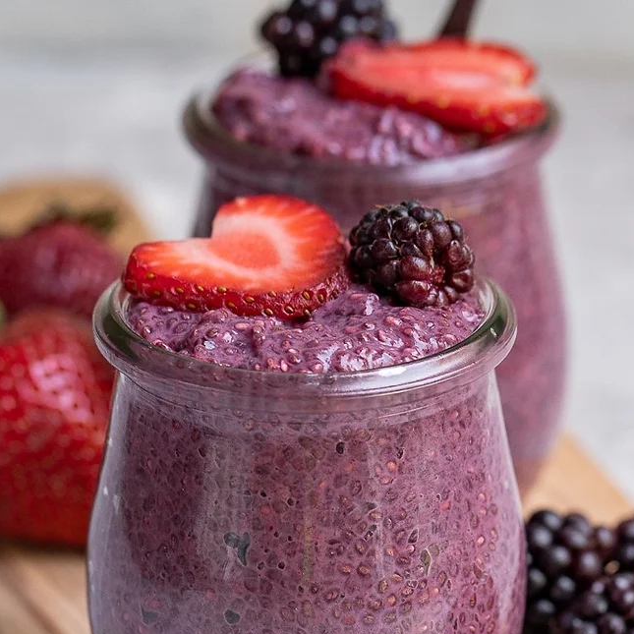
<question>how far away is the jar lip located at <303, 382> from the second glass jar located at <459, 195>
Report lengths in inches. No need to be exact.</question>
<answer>4 inches</answer>
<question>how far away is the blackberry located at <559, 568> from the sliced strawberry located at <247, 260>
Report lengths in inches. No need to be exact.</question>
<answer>4 inches</answer>
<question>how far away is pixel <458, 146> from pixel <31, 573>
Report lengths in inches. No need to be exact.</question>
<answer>5 inches</answer>
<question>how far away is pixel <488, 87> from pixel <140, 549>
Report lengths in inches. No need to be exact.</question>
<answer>5 inches</answer>
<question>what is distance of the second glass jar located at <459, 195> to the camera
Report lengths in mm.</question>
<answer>412 millimetres</answer>
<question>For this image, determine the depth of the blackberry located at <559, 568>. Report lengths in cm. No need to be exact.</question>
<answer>40 centimetres</answer>
